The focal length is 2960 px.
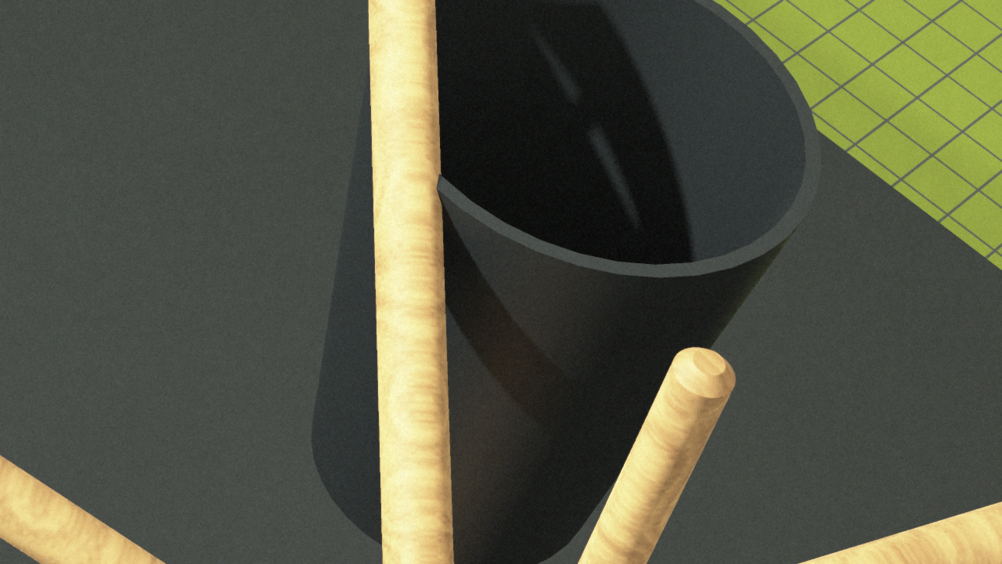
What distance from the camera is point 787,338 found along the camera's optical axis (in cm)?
93.7

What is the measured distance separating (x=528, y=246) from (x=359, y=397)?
0.071 m

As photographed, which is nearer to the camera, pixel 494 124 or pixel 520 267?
pixel 520 267

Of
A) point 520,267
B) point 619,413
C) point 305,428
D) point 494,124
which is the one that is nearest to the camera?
point 520,267

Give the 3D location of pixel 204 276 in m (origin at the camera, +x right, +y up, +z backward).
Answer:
(-0.089, 0.002, -0.887)

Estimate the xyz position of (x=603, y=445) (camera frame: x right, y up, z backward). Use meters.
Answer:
(0.019, -0.031, -0.554)

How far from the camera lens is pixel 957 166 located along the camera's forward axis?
2.308 meters

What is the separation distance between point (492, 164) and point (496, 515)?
7.2cm

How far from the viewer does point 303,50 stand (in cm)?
96.8

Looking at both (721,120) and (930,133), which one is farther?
(930,133)

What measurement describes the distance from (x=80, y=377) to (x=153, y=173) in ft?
0.292

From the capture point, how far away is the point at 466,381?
53.5 cm

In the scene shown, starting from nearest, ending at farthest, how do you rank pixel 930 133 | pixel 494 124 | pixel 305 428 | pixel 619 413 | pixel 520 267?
1. pixel 520 267
2. pixel 619 413
3. pixel 494 124
4. pixel 305 428
5. pixel 930 133

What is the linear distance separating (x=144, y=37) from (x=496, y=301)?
1.503 ft

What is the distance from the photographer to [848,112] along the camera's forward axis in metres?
2.317

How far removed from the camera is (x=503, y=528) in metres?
0.571

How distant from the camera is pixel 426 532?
1.592 feet

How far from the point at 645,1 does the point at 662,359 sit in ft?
0.244

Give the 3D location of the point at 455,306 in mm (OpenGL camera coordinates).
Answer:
(-8, -4, -522)

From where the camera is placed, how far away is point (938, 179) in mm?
2291

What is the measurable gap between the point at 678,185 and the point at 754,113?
0.088ft

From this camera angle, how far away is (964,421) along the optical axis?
93.3 centimetres

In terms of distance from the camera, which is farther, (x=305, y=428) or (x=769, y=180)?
(x=305, y=428)
